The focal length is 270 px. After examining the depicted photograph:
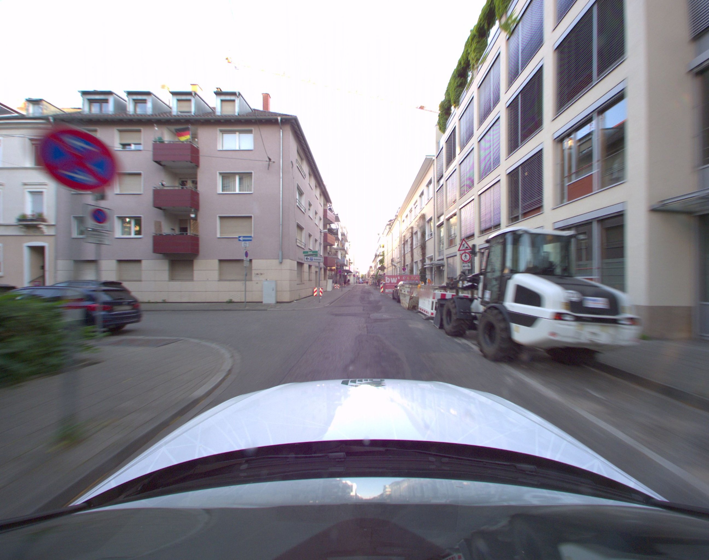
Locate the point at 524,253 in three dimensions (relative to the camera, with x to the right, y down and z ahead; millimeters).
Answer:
(3026, -450, 4875)

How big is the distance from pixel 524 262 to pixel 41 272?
27.5 metres

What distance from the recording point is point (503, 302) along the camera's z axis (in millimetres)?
4938

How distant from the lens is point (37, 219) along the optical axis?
17237mm

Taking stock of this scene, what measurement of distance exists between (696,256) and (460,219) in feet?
43.0

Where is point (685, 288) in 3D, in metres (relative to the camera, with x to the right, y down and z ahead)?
(7.94, 0.25, 6.46)

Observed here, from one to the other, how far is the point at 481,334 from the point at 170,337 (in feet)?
26.3

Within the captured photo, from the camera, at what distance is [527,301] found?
4.65 metres

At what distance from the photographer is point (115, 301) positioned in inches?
294

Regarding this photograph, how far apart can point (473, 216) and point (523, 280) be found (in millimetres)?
13422

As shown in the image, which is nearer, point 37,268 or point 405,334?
point 405,334

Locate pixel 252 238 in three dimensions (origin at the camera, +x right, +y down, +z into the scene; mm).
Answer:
(-5992, -2176, 14802)

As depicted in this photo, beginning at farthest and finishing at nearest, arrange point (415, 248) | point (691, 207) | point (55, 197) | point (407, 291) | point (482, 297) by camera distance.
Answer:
point (415, 248) > point (407, 291) > point (691, 207) > point (482, 297) > point (55, 197)

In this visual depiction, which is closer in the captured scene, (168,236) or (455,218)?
(168,236)

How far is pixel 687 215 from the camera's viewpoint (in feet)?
21.1

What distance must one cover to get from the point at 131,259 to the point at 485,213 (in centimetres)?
2188

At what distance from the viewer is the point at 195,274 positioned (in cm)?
1683

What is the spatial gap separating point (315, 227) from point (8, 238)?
2036 cm

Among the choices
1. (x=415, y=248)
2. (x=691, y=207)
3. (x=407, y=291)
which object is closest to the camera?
(x=691, y=207)

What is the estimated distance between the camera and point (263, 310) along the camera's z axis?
561 inches

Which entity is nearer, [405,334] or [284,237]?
[405,334]

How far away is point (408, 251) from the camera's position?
133ft

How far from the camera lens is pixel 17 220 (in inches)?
671
